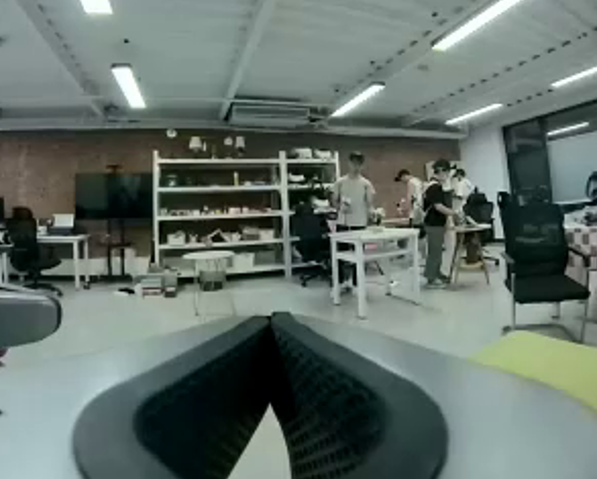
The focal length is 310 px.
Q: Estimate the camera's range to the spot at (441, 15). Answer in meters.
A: 2.34
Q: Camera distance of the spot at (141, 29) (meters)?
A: 2.25
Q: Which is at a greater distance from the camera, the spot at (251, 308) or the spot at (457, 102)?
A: spot at (457, 102)
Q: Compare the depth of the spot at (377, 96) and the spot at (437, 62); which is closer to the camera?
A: spot at (437, 62)
